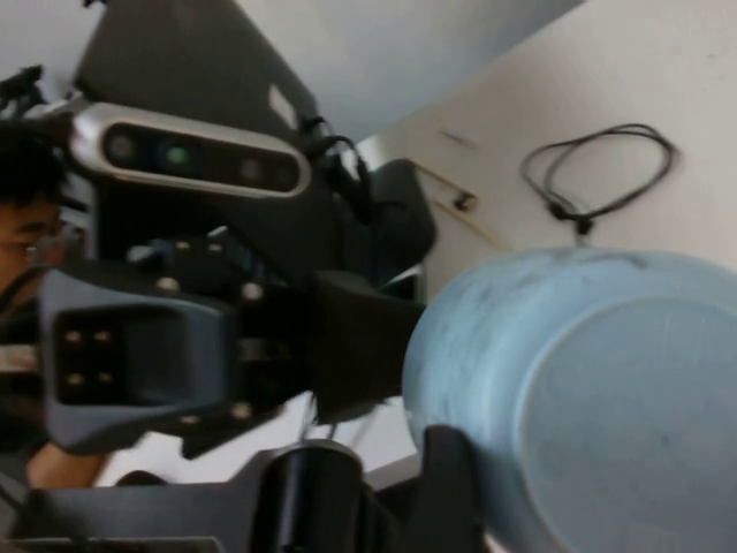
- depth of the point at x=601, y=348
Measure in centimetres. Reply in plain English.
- The point at x=601, y=348 is at a depth of 10.3 cm.
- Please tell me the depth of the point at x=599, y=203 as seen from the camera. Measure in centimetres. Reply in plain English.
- The point at x=599, y=203 is at a depth of 66.3 cm.
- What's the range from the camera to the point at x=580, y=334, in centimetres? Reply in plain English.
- The point at x=580, y=334 sits 10.4 cm from the camera.
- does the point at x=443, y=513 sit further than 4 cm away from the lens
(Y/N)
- Y
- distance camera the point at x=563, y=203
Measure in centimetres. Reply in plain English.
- The point at x=563, y=203 has a depth from the camera of 68.7 cm.
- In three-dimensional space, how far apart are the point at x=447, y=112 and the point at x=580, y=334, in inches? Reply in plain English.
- A straight line from the point at x=447, y=112 to the point at x=580, y=334 would be 32.5 in long.
